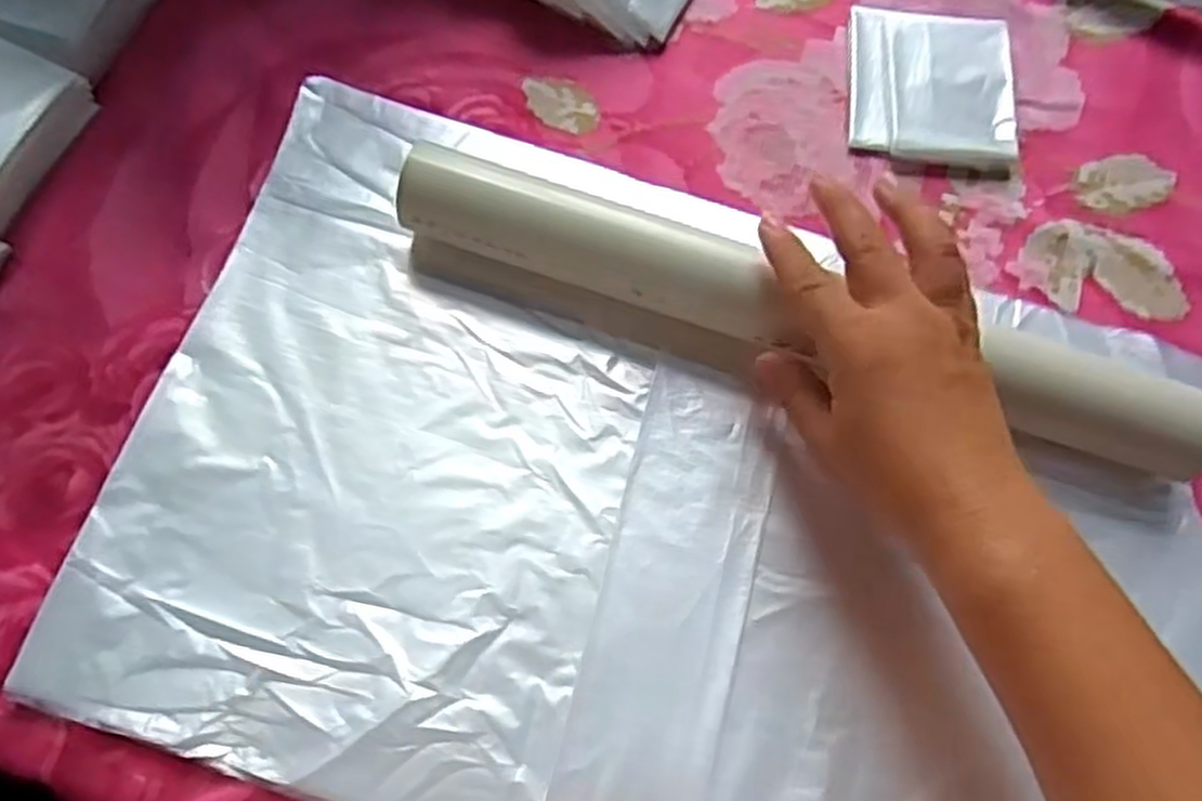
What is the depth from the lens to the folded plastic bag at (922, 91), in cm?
41.8
